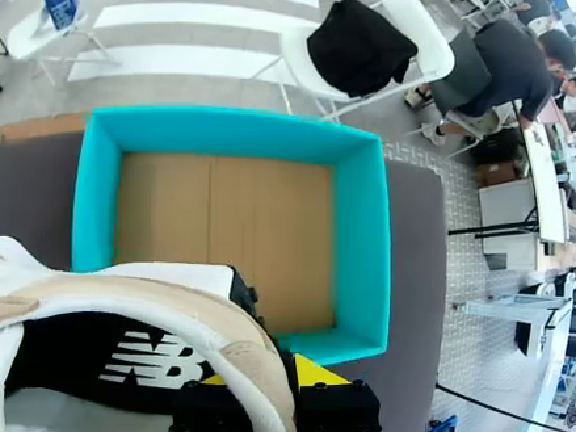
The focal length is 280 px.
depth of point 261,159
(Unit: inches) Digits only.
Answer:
17.5
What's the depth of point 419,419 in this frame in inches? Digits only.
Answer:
19.6
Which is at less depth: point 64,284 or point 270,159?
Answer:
point 64,284
